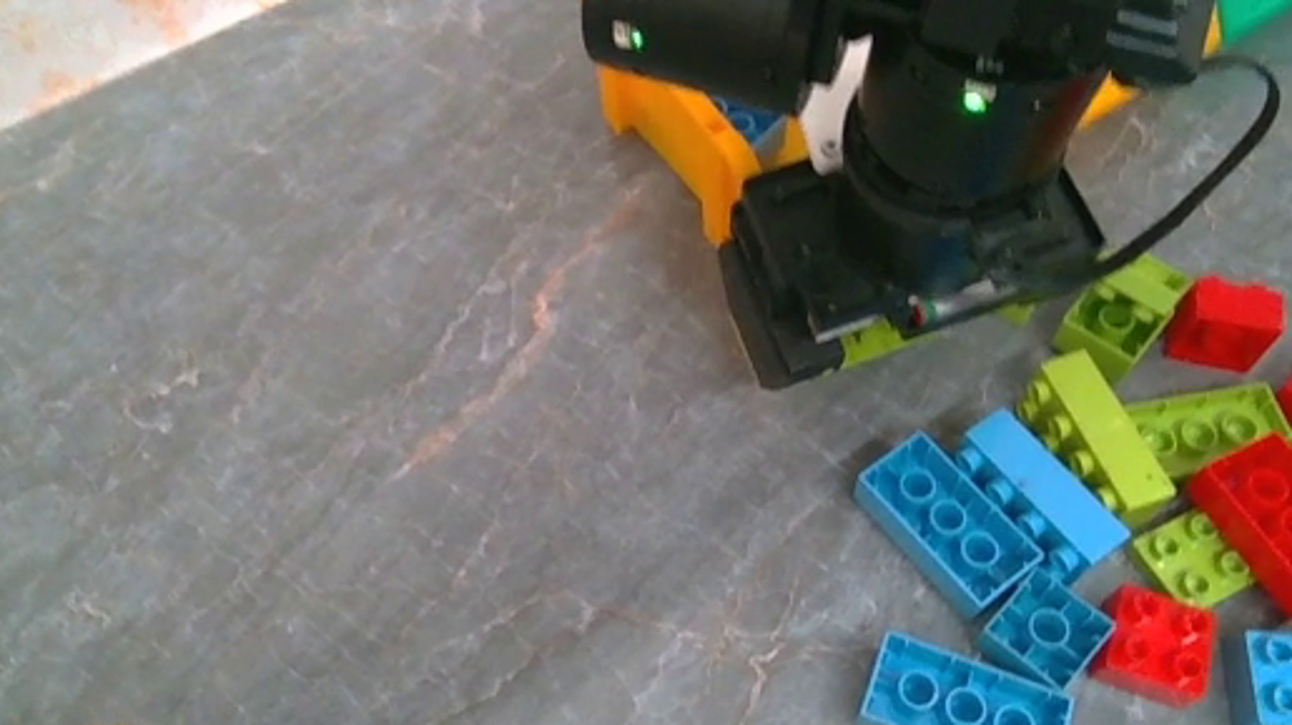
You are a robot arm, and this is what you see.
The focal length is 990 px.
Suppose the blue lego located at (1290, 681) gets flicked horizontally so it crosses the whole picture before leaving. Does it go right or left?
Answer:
Left.
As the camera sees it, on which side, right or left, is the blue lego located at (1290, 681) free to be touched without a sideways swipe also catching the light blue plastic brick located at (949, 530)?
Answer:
Right.
